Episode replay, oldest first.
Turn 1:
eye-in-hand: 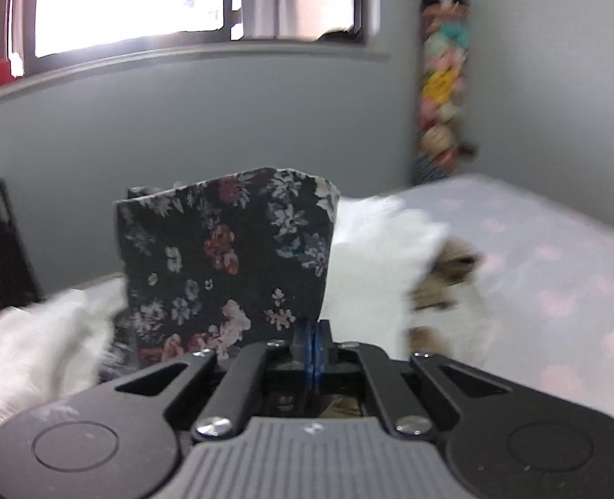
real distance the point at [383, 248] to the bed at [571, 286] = 43 cm
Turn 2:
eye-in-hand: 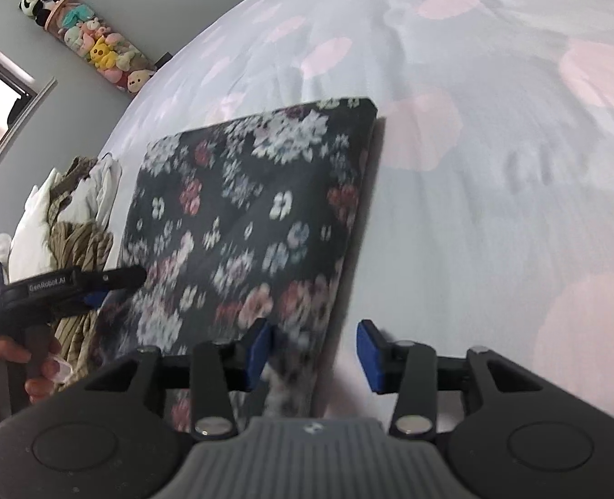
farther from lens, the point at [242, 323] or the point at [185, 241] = the point at [185, 241]
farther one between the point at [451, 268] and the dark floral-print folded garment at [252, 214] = the dark floral-print folded garment at [252, 214]
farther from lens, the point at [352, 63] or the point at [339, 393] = the point at [352, 63]
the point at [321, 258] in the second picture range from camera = 18 cm
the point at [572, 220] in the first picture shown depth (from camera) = 75 cm
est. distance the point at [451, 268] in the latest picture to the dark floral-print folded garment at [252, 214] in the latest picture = 12 cm
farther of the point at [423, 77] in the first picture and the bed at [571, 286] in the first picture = the point at [423, 77] in the first picture
